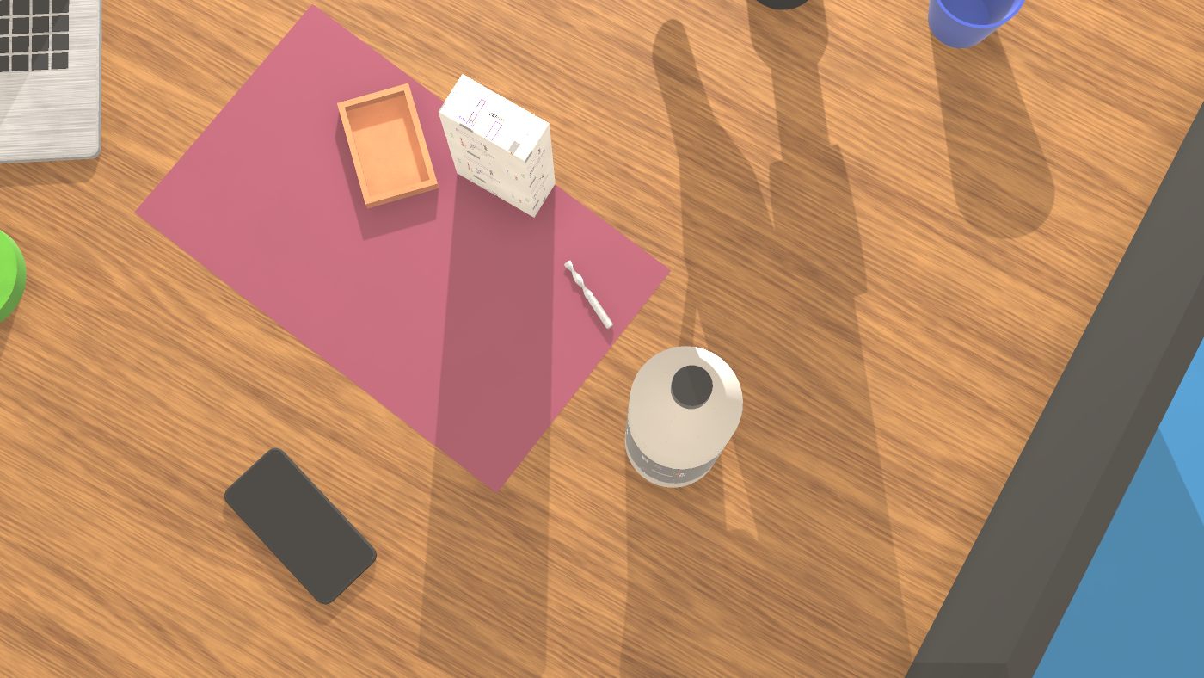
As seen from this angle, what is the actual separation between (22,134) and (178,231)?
0.176 meters

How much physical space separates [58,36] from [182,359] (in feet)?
1.115

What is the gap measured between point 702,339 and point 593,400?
117mm

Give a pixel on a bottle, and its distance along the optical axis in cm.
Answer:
[681, 415], 114.8 cm

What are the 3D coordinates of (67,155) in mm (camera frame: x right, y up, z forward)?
(-507, 174, 1467)

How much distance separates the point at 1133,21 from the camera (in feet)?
4.941

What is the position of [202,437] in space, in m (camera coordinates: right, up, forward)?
(-0.369, -0.091, 1.427)

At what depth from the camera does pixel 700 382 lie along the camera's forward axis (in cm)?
112.2

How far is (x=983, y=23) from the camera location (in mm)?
1501

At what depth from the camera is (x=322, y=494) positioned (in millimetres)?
1410

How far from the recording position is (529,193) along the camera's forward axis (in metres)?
1.388

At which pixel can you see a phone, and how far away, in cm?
[300,526], 140.3 cm

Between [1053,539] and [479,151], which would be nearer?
[1053,539]

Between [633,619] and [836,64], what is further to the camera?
[836,64]

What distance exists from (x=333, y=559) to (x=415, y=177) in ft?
1.202

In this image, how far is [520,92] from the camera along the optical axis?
4.893ft

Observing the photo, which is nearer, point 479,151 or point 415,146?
point 479,151

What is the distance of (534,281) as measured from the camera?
1.455 meters

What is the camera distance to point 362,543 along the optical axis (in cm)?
140.0
